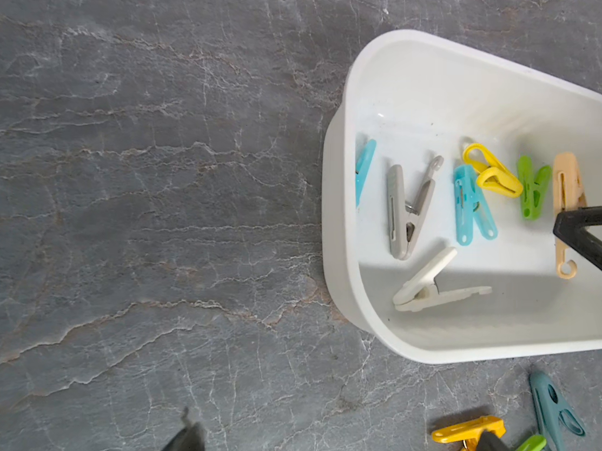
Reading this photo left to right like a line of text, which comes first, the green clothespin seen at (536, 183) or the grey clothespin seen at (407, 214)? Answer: The grey clothespin
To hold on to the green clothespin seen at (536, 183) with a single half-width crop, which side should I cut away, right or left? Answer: Left
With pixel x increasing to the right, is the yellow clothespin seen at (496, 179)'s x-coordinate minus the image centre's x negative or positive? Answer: Positive
